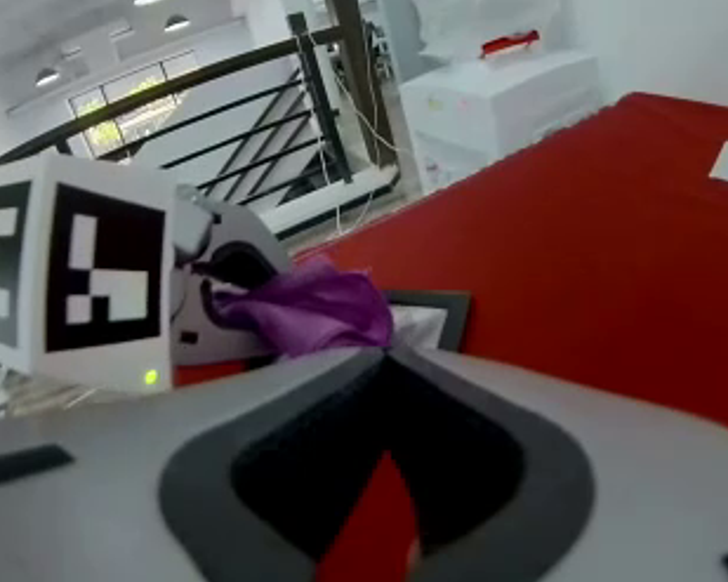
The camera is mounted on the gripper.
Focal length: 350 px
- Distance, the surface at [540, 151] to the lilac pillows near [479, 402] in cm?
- This photo doesn't show any lilac pillows.
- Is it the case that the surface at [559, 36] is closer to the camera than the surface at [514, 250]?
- no
